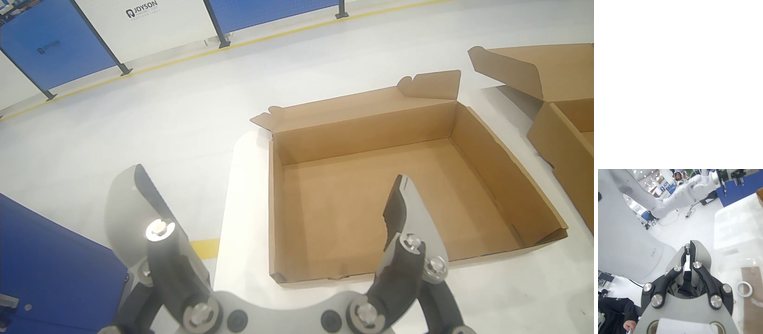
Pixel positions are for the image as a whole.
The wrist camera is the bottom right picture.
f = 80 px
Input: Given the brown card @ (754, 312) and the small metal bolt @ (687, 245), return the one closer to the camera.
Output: The small metal bolt.
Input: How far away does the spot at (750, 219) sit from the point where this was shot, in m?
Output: 0.367 m.
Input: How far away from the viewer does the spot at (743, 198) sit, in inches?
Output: 18.1 in.
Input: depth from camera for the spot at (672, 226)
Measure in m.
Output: 3.156 m.
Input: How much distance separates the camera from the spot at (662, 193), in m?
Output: 4.772 m.
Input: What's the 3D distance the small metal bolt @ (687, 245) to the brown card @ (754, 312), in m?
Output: 0.297 m.
